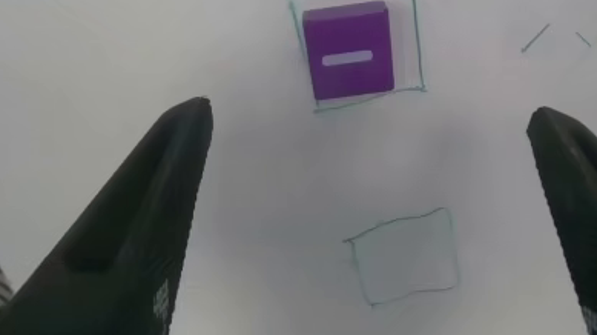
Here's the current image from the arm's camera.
What's the grasp width for the purple block?
1) 0.4 centimeters
2) 1.5 centimeters
3) 3.0 centimeters
4) 0.8 centimeters
Answer: 3
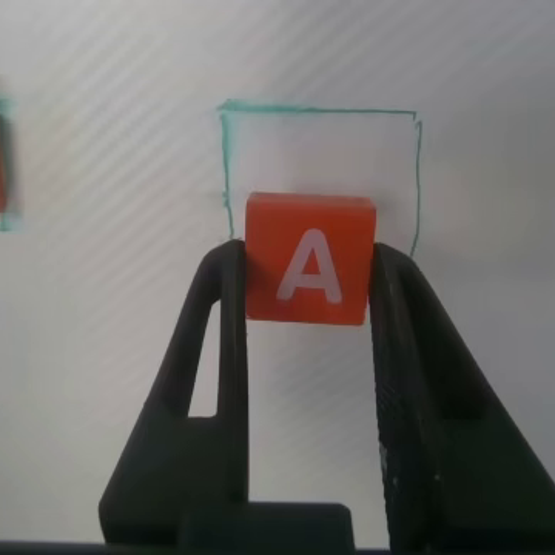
What's the grasp width for the block @ (307, 230)?
1) 2.9 centimeters
2) 1.4 centimeters
Answer: 1
